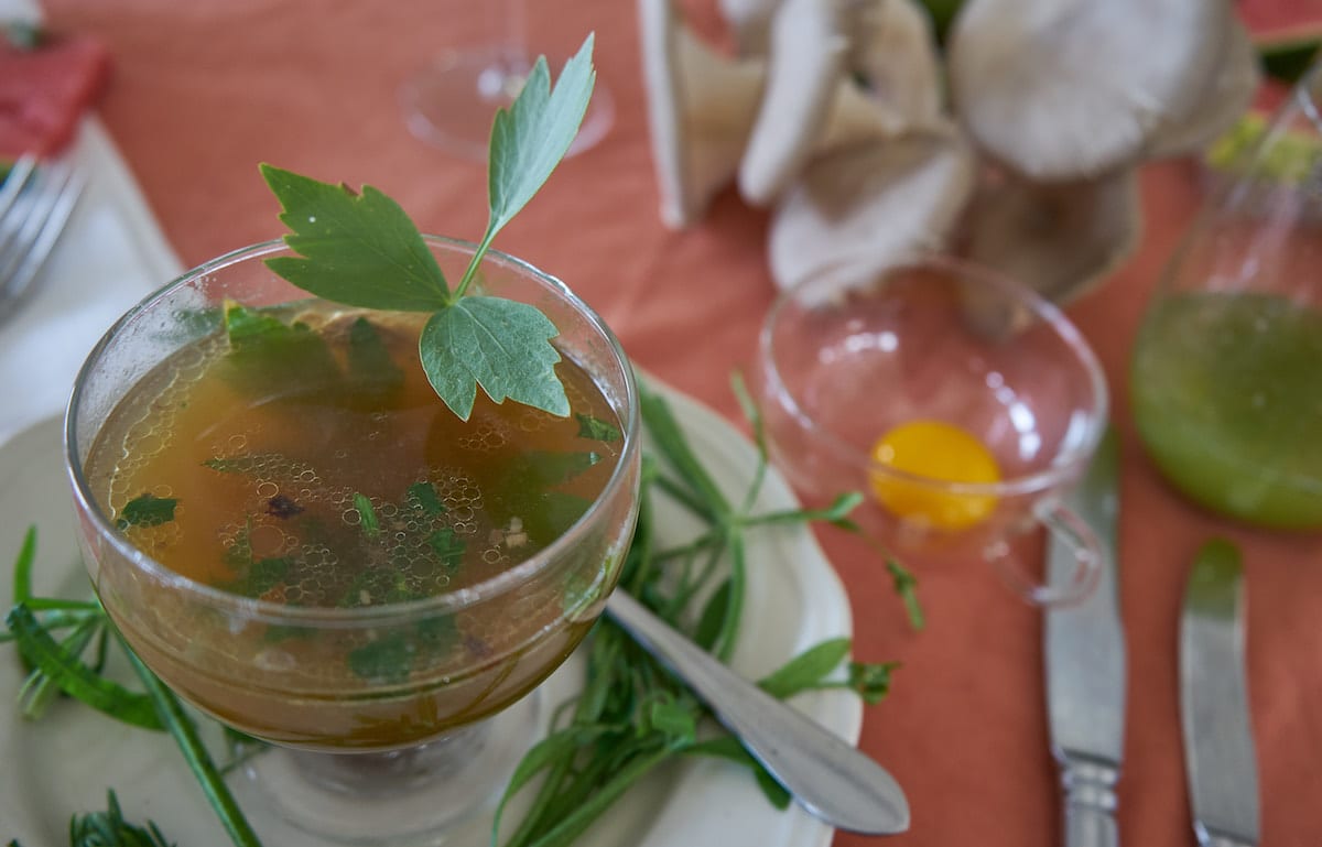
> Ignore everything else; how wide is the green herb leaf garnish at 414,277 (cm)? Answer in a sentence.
For the green herb leaf garnish at 414,277, the width is 6 cm.
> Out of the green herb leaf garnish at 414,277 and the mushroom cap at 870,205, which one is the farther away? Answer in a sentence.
Of the green herb leaf garnish at 414,277 and the mushroom cap at 870,205, the one sitting further away is the mushroom cap.
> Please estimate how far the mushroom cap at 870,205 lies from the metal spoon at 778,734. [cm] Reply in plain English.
Straight-line distance, the mushroom cap at 870,205 to the metal spoon at 778,734: 19 cm.
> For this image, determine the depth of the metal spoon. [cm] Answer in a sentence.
The metal spoon is at a depth of 32 cm.
